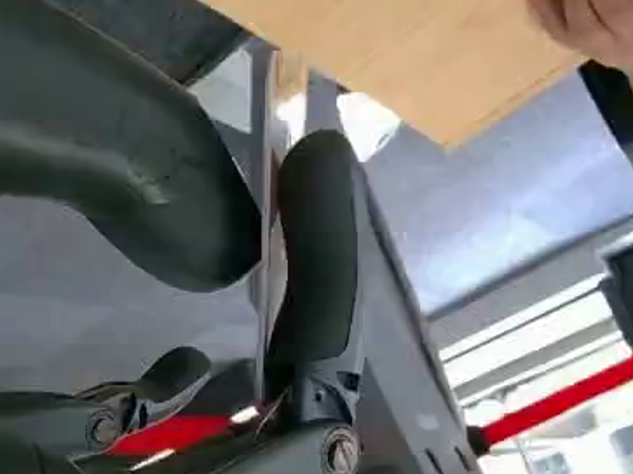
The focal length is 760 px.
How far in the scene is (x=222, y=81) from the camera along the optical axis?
157.8 cm

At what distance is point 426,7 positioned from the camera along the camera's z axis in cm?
50.7

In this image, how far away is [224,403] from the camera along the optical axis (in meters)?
3.426

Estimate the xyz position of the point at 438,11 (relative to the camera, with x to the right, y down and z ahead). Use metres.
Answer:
(0.080, -0.148, 0.512)

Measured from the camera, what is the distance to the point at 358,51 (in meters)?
0.522

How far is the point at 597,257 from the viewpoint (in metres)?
3.308

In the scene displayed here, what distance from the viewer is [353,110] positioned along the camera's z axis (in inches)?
74.39

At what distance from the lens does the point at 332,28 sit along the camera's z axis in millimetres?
493

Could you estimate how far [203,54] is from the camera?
1.570 meters

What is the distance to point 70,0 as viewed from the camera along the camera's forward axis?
1343 mm
